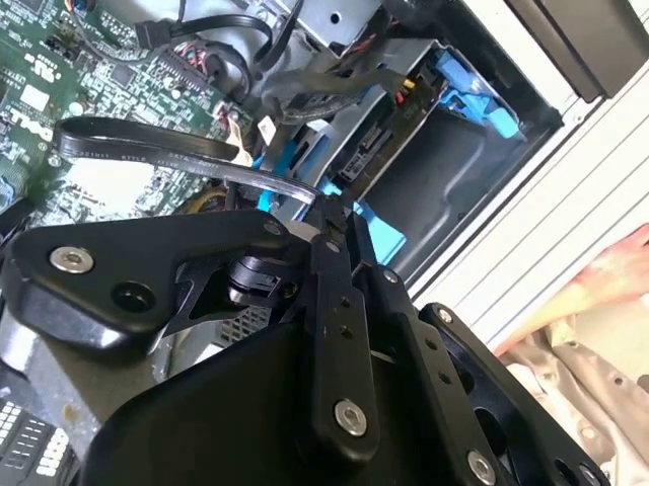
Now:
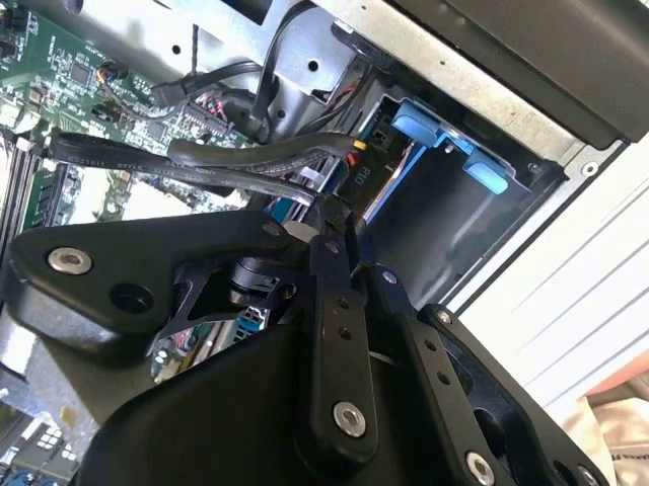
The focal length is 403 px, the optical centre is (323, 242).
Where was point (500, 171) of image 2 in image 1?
[512, 117]
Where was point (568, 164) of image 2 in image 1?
[565, 113]
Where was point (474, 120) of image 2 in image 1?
[504, 69]
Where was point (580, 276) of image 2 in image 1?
[496, 247]
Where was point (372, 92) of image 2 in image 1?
[399, 45]
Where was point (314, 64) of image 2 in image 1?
[336, 17]
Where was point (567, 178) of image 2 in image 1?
[563, 125]
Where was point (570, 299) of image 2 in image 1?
[487, 267]
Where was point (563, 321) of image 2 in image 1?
[480, 287]
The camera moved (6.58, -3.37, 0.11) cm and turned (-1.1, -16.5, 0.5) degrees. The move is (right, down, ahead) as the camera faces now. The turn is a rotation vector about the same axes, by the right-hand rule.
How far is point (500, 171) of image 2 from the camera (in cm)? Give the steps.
Match in image 1: (512, 117)
Lens distortion: small
Without the rotation = (512, 117) rotated by (1.1, 16.5, -0.5) degrees = (682, 78)
Parallax in x = 682 - 500 = 182 px
Pixels from centre = 682 - 323 = 359 px
Depth = (focal length × move right - pixels from centre × move ahead) / parallax = (403 × 6.58 - 359 × 0.11) / 182 = (2651.74 - 39.49) / 182 = 2612.25 / 182 = 14.4 cm
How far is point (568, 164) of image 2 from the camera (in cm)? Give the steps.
Match in image 1: (565, 113)
Lens distortion: small
Without the rotation = (565, 113) rotated by (1.1, 16.5, -0.5) degrees = (764, 65)
Parallax in x = 764 - 568 = 196 px
Pixels from centre = 764 - 323 = 441 px
Depth = (focal length × move right - pixels from centre × move ahead) / parallax = (403 × 6.58 - 441 × 0.11) / 196 = (2651.74 - 48.51) / 196 = 2603.23 / 196 = 13.3 cm
